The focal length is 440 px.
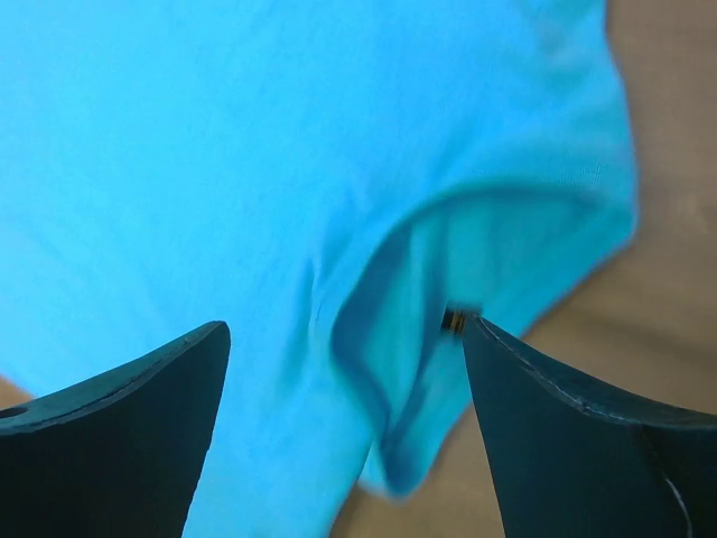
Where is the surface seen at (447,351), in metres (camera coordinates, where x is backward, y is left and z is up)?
(-0.249, -0.049, -0.044)

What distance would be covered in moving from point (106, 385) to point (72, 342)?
1.085 feet

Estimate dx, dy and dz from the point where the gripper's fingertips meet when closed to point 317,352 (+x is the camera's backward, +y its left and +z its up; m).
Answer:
(-0.129, 0.022, -0.031)

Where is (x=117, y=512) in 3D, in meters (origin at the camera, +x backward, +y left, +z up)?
(-0.082, 0.046, -0.045)

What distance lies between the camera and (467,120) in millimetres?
223

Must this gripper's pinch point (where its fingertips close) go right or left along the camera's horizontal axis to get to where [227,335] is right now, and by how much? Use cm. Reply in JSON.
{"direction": "left", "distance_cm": 4.0}

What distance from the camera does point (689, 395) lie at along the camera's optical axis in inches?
8.18

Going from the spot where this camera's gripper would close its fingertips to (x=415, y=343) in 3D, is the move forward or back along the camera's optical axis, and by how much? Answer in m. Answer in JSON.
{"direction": "forward", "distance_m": 0.105}

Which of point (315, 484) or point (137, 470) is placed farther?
point (315, 484)

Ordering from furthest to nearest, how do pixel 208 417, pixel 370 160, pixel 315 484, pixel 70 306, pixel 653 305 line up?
pixel 70 306, pixel 315 484, pixel 370 160, pixel 653 305, pixel 208 417

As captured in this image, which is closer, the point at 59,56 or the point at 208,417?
the point at 208,417

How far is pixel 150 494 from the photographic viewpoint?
0.10m

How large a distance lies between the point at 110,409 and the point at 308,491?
25.2cm

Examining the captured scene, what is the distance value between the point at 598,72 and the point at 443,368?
0.17 m

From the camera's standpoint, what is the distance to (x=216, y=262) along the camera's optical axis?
0.965ft

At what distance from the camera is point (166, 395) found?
10.2 centimetres

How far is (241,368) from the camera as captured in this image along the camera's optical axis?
0.30 meters

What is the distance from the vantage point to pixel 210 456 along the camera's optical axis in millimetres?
327

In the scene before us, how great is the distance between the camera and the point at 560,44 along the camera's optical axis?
0.665 ft

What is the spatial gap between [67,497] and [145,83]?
0.950 feet

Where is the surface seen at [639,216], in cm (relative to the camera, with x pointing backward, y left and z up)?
(-20.3, -12.9, 2.6)

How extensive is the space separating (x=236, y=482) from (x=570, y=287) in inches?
10.39

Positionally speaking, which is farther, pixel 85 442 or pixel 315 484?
pixel 315 484

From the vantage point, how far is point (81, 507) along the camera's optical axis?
0.237 feet

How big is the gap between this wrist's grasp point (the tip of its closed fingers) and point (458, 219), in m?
0.11

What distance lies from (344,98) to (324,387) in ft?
0.57

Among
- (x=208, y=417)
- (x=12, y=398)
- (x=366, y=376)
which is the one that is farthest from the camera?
(x=12, y=398)
